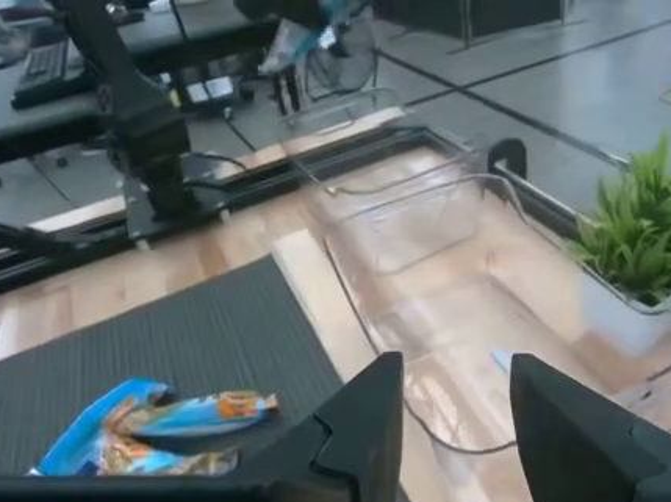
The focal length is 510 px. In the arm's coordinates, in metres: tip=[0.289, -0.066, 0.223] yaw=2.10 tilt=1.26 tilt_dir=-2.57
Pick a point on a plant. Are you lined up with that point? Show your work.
Plant: at (663, 227)
Where the gripper would land if lowered straight down: below the image
Offset right in the image: about 0.147 m
Offset up in the image: about 0.215 m
Image right, in the arm's axes = (cos(yaw), sin(yaw)) = (cos(2.10), sin(2.10)) = (-0.505, 0.863)
Image up, in the arm's axes = (-sin(yaw), cos(yaw)) = (-0.863, -0.505)
Move = offset right * image right + offset up * image up = 0.147 * (-0.505, 0.863) + 0.215 * (-0.863, -0.505) = (-0.260, 0.018) m
Target = tip + move = (0.289, -0.066) + (-0.260, 0.018) = (0.029, -0.048) m
Length of the move = sqrt((-0.260)^2 + 0.018^2) = 0.261 m
Lined up (within 0.02 m)? 0.261 >= 0.02, so no
